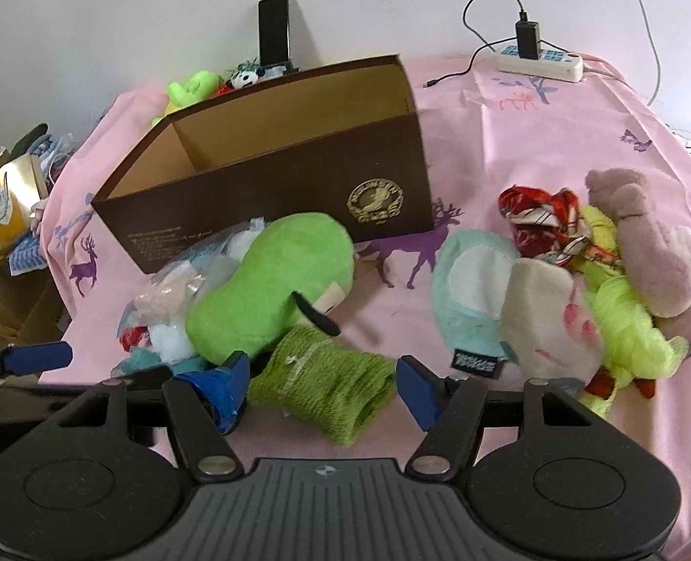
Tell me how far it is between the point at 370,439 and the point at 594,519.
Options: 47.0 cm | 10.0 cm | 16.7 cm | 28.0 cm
16.7 cm
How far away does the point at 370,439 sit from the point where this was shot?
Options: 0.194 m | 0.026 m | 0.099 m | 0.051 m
0.194 m
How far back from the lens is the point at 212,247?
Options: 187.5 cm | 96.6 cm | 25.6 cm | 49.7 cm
25.6 cm
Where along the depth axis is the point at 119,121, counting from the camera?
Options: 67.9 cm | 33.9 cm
67.9 cm
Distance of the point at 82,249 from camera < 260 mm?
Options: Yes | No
No
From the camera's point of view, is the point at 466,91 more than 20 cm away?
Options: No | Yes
Yes
